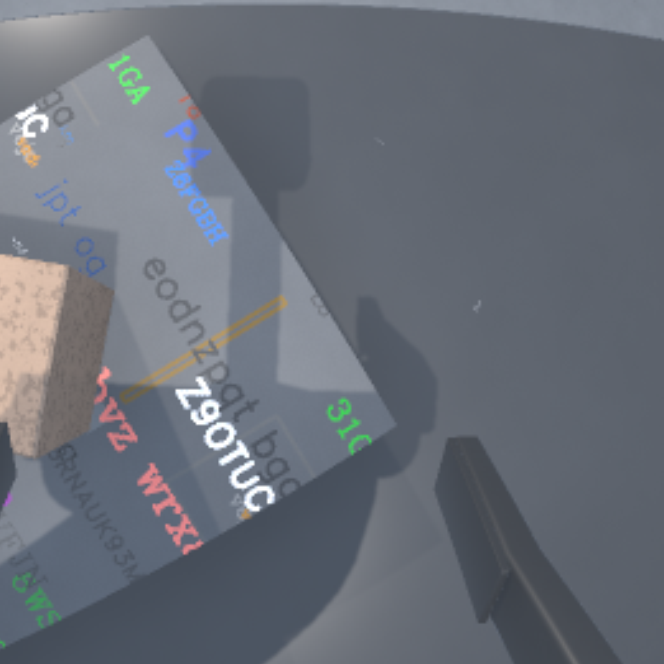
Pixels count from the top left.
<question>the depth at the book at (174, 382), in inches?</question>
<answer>Relative to the camera, the book at (174, 382) sits at a depth of 7.6 inches.</answer>
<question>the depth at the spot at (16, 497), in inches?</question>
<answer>Relative to the camera, the spot at (16, 497) sits at a depth of 7.3 inches.</answer>
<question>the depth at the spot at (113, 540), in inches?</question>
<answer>Relative to the camera, the spot at (113, 540) sits at a depth of 7.5 inches.</answer>
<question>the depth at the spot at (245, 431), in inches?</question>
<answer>Relative to the camera, the spot at (245, 431) sits at a depth of 7.8 inches.</answer>
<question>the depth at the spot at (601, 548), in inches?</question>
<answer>Relative to the camera, the spot at (601, 548) sits at a depth of 9.9 inches.</answer>
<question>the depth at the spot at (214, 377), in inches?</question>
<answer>Relative to the camera, the spot at (214, 377) sits at a depth of 7.7 inches.</answer>
